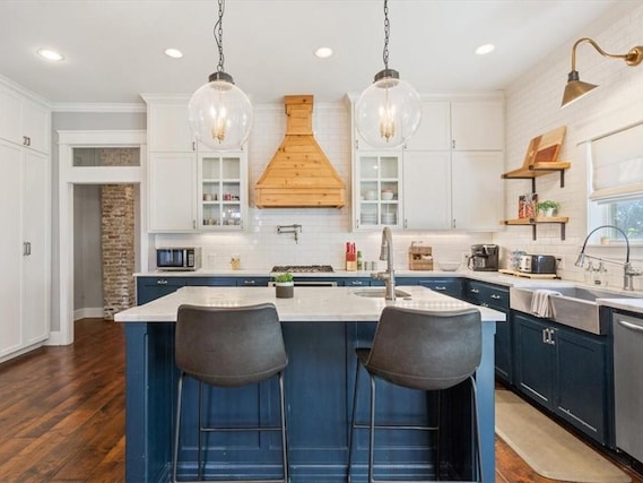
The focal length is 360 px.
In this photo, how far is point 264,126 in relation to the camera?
446 cm

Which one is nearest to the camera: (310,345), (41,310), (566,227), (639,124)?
(310,345)

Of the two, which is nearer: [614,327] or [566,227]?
[614,327]

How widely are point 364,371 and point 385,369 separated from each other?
451 millimetres

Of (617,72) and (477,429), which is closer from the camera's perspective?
(477,429)

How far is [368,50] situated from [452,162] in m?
1.68

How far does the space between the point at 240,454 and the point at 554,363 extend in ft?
7.06

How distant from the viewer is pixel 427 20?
280 cm

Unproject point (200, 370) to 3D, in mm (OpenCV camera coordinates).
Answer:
(-499, 530, 1462)

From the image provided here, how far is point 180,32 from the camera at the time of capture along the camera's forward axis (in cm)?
288

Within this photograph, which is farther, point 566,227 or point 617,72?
point 566,227

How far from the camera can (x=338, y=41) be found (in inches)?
121

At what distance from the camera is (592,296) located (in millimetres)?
2767

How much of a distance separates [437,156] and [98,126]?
414 centimetres

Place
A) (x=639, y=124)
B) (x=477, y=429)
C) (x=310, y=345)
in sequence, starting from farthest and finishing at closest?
(x=639, y=124), (x=310, y=345), (x=477, y=429)

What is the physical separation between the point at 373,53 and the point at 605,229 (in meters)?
2.44

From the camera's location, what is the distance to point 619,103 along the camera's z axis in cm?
271

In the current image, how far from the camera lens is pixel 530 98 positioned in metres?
3.77

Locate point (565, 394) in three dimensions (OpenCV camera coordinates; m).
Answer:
(1.60, 1.00, 2.41)

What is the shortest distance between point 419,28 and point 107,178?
151 inches

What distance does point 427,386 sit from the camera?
1.44 metres

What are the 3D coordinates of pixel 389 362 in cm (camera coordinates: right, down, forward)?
(27, 49, 146)

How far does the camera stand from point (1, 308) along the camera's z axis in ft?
11.8
